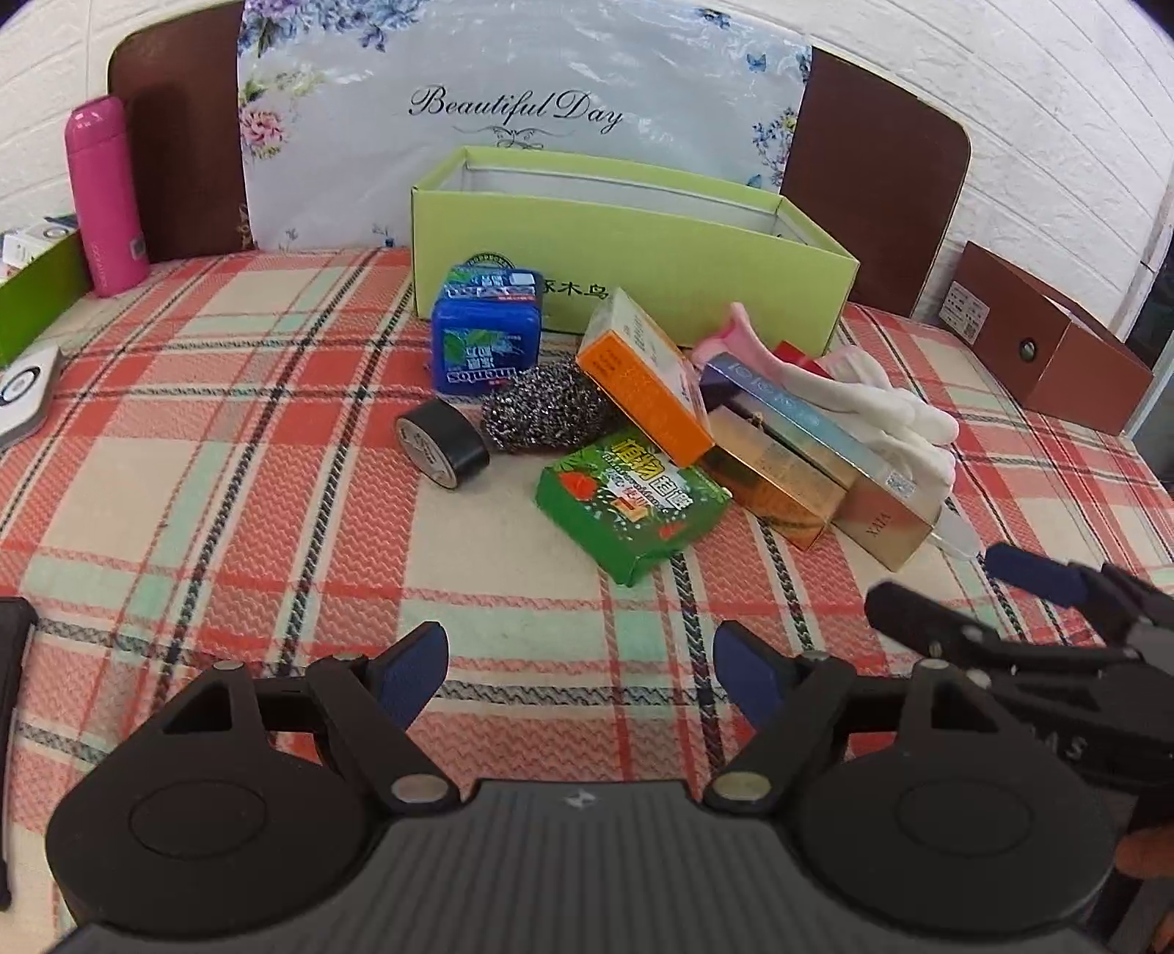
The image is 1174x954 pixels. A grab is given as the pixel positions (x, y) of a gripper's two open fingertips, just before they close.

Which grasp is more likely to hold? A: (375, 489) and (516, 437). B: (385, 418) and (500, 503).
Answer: B

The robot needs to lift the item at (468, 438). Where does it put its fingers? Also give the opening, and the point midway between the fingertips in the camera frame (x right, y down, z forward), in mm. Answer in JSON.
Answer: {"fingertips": [[388, 429], [497, 487]], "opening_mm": 64, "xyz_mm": [-63, -18, 242]}

